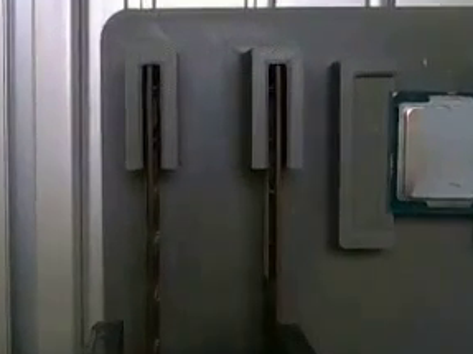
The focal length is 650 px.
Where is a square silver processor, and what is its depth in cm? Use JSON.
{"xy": [452, 155], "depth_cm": 19.5}
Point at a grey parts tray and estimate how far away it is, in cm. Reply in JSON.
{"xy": [426, 307], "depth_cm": 20.9}
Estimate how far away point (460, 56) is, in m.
0.204
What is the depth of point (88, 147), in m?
0.215
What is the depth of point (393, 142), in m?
0.197
